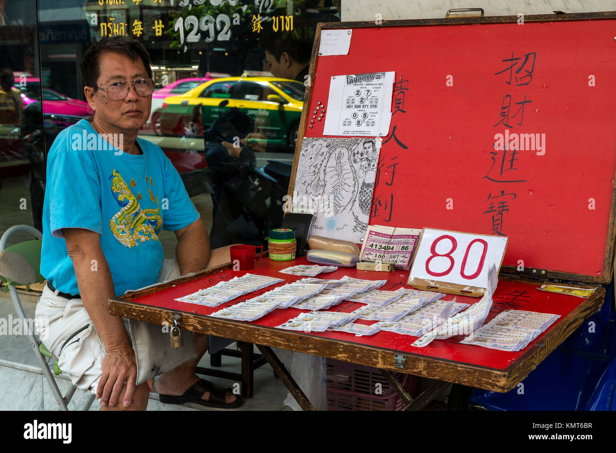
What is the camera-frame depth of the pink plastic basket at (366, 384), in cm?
240.8
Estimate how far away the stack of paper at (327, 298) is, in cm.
183.0
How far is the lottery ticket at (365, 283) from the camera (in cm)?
202.1
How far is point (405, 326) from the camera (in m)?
1.610
